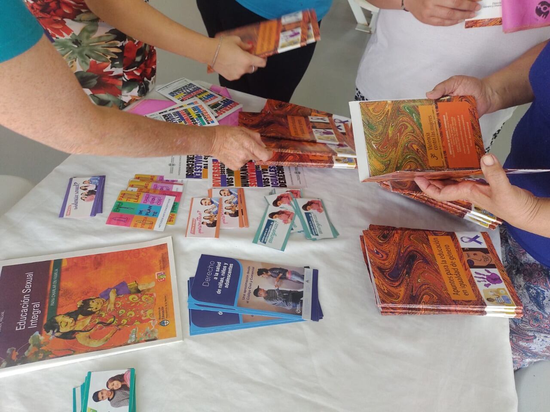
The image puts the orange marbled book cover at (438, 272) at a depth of 71.7 cm.
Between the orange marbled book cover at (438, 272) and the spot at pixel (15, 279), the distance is 57.4 cm.
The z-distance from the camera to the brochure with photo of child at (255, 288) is 70.8 cm.
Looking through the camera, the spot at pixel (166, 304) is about 68.0 cm away.
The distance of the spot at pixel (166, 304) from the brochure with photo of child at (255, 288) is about 12.2 cm.
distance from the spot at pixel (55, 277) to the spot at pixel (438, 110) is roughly 59.8 cm
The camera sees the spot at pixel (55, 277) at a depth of 69.0 cm.
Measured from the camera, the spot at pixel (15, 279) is 68.2 cm away.
